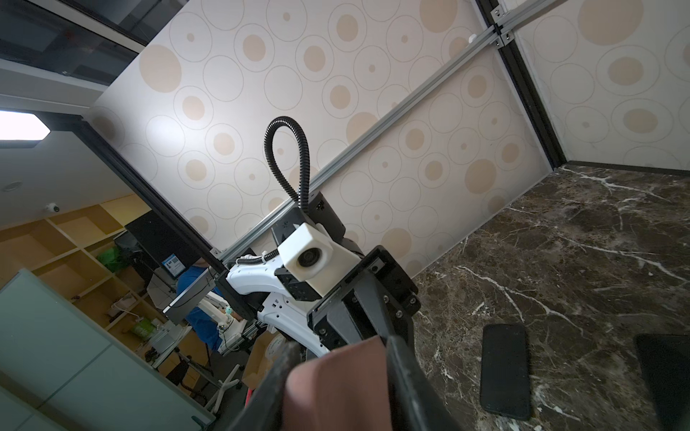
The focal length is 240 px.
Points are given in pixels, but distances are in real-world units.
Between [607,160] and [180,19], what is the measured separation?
1.154 m

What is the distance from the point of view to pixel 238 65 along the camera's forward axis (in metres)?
0.644

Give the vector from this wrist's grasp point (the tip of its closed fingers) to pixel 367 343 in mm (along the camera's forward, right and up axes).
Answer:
(-1, 10, 3)

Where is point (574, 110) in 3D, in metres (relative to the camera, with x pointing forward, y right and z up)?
(0.637, 0.607, 0.254)

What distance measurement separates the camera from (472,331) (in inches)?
20.48

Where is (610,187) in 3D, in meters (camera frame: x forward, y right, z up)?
(0.563, 0.622, 0.056)

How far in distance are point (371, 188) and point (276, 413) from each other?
71.2 centimetres

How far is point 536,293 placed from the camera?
1.614 ft

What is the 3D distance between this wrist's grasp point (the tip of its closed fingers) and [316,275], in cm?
12.1

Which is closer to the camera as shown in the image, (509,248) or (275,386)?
(275,386)

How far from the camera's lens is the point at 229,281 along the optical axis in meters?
0.468

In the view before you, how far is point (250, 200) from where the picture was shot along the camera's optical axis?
73.5 centimetres

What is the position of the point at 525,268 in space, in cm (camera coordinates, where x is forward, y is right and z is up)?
(55.0, 41.2, -11.8)

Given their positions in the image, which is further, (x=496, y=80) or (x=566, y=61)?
(x=496, y=80)

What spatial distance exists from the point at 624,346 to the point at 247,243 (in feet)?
2.680

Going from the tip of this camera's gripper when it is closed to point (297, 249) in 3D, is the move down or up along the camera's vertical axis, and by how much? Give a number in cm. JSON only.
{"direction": "up", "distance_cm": 2.5}

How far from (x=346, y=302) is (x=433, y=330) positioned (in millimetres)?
467

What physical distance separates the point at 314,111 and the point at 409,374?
2.301 ft

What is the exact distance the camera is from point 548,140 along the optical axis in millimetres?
735

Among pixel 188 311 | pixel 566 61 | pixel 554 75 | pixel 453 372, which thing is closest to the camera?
pixel 453 372

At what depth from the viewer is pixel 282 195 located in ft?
2.426

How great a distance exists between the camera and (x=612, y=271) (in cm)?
43.6

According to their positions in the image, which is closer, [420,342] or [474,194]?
[420,342]

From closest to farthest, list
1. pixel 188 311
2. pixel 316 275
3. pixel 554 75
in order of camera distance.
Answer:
pixel 316 275 < pixel 554 75 < pixel 188 311

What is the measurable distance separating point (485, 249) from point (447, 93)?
17.03 inches

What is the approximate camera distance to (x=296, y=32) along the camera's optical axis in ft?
2.090

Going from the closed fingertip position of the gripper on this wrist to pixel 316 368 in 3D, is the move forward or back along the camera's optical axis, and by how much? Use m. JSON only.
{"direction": "back", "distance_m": 0.018}
